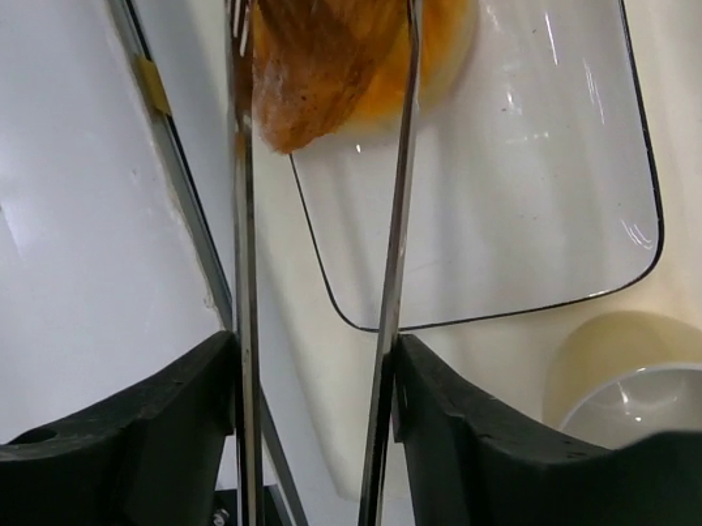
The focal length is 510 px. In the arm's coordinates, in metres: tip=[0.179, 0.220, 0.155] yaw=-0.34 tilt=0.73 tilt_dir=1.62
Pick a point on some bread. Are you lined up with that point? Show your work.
Bread: pixel (333, 78)
Spot straight below the gripper: (402, 269)
Gap right in the image ≈ -0.021 m
Gap up in the image ≈ 0.086 m
Image right, in the arm's axes = (cos(yaw), sin(yaw)) = (cos(-0.34), sin(-0.34)) = (0.943, -0.333)
Image up, in the arm's axes = (-sin(yaw), cos(yaw)) = (0.333, 0.943)
Move = gap right × image right + gap up × image up = -0.021 × (0.943, -0.333) + 0.086 × (0.333, 0.943) = (0.009, 0.088) m
Goal = tip + move = (0.179, 0.220) + (0.009, 0.088) = (0.188, 0.308) m
Distance to move = √(0.009² + 0.088²) = 0.088 m
Lined up (within 0.02 m)? 0.088 ≥ 0.02, so no
